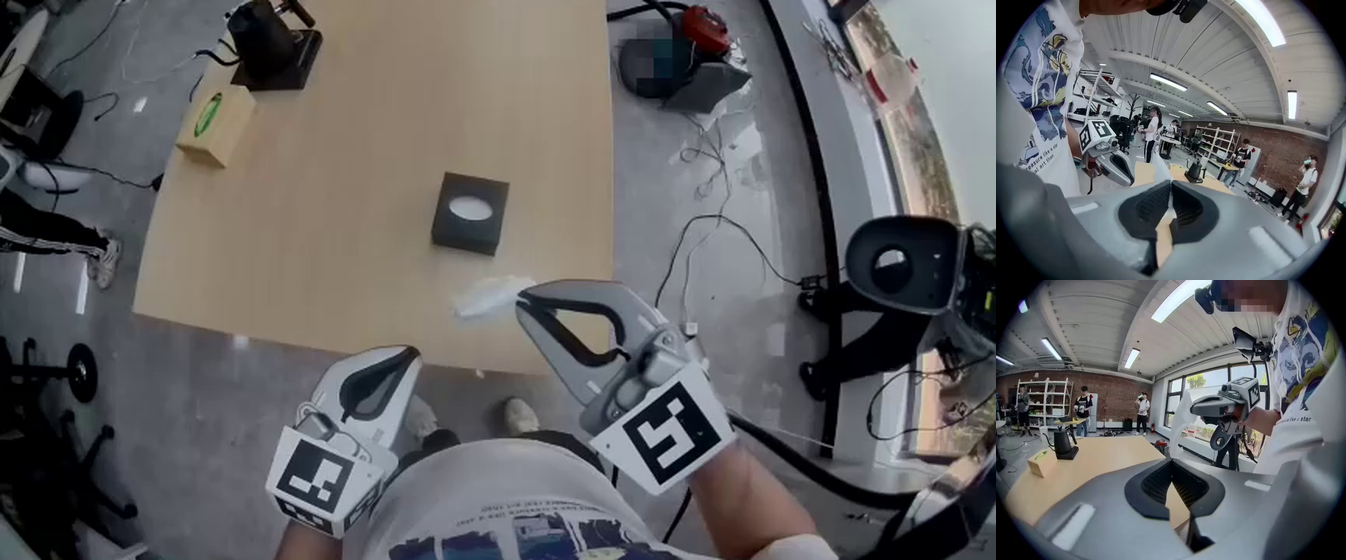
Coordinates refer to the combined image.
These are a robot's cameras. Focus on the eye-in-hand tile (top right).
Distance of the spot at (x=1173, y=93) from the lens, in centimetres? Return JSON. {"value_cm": 380.0}
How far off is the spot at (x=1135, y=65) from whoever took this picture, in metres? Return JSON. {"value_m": 2.044}
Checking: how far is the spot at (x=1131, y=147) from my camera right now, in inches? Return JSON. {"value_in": 126.9}
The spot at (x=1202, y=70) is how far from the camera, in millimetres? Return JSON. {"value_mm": 1692}
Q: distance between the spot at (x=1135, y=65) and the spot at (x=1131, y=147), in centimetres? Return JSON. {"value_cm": 303.2}
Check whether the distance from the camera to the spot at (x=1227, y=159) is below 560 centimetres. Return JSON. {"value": true}
